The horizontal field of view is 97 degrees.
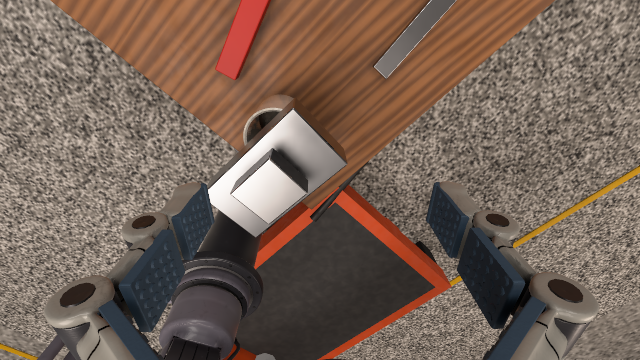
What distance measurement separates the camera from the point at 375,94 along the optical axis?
402 millimetres

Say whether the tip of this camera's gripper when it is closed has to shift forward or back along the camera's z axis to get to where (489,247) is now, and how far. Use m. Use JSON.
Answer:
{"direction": "back", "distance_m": 0.045}

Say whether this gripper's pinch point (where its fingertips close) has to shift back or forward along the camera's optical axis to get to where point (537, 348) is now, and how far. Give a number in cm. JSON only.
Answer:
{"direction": "back", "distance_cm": 7.1}

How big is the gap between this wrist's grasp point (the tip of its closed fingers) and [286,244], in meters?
1.164

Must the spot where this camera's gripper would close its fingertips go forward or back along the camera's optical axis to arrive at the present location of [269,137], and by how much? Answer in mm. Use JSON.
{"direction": "forward", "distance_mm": 152}

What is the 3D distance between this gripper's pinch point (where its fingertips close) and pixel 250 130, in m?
0.245

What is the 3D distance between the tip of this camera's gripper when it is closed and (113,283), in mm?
85

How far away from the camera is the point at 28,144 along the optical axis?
51.28 inches

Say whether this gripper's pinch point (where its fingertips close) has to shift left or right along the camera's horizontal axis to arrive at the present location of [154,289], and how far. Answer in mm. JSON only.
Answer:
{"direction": "left", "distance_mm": 54}

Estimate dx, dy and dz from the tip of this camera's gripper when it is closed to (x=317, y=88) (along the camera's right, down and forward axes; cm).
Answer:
(-0.4, -13.8, 25.6)

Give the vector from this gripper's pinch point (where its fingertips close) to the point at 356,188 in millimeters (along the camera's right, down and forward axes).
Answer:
(187, 33, 1319)

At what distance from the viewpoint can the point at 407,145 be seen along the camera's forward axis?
4.443 feet

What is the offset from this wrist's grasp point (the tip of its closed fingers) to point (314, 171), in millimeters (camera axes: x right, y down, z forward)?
(-6, -20, 172)

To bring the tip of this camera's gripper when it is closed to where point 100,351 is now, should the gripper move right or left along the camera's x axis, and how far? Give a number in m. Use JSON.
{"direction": "left", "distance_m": 0.054}

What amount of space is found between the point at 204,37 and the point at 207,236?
1.245ft

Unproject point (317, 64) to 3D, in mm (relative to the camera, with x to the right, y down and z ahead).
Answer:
(-3, -155, 381)

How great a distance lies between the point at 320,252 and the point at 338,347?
727 millimetres

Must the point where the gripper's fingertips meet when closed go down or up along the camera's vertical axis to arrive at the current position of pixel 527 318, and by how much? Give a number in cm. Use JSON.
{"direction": "down", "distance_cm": 2.5}

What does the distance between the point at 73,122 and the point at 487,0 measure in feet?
5.202

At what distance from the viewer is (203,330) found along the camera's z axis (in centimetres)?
40.7
